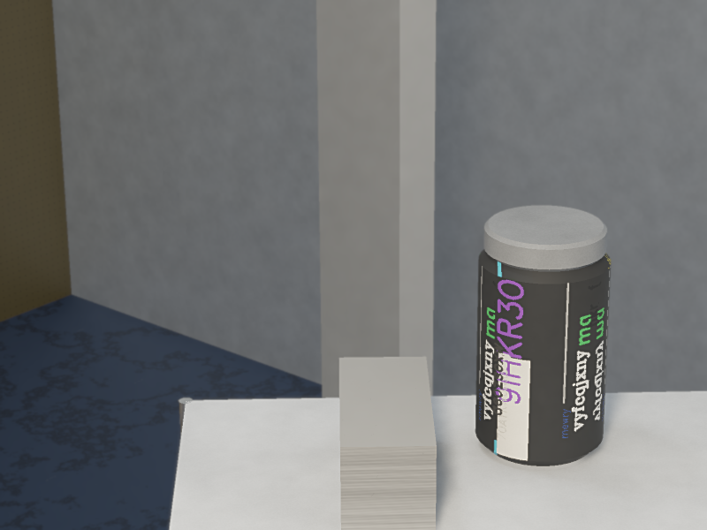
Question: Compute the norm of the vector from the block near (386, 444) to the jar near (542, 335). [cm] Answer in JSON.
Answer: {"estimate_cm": 11}

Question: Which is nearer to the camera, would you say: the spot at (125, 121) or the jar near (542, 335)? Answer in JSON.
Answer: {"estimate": "jar near (542, 335)"}

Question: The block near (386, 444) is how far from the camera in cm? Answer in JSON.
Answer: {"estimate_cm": 95}

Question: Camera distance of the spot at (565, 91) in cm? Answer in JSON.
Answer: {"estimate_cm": 376}

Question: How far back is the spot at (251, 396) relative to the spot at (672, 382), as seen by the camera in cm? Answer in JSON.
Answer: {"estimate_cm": 62}

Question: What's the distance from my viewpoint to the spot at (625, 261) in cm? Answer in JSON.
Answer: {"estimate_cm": 379}

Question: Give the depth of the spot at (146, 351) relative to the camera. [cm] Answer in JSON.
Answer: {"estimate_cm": 466}

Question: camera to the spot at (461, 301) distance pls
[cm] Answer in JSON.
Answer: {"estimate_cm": 410}

